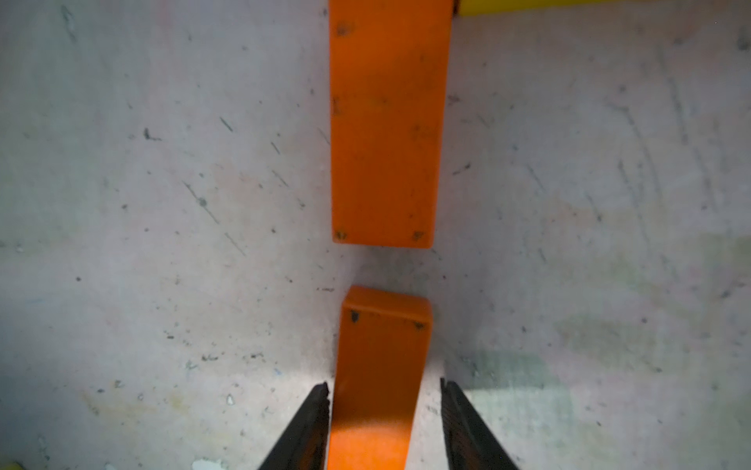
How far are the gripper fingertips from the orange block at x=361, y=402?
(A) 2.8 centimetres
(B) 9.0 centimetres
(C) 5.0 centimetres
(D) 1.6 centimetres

(D) 1.6 centimetres

